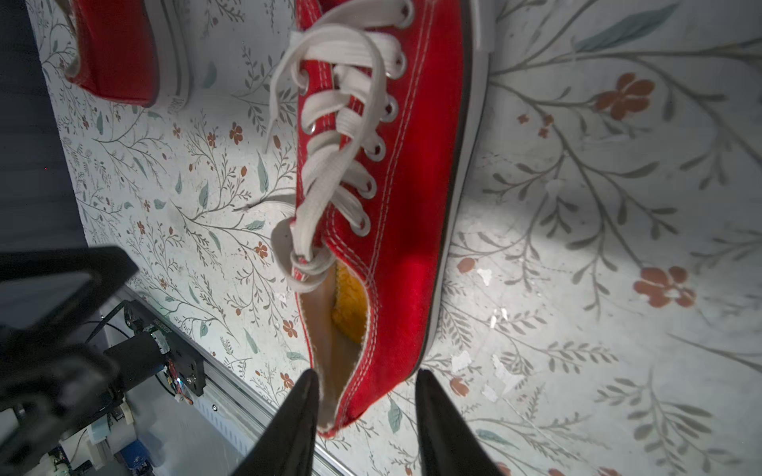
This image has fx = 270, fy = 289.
wrist cam up-down from the gripper's centerline to the red shoe at (131, 63): up 105 mm
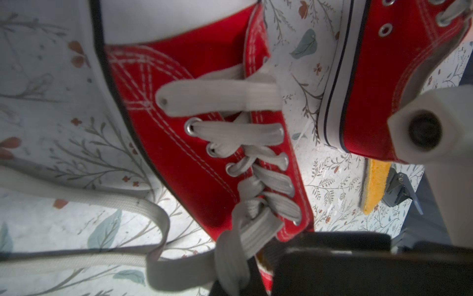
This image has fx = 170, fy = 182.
wrist cam up-down from the gripper's centerline to the red shoe at (398, 37): up 101 mm
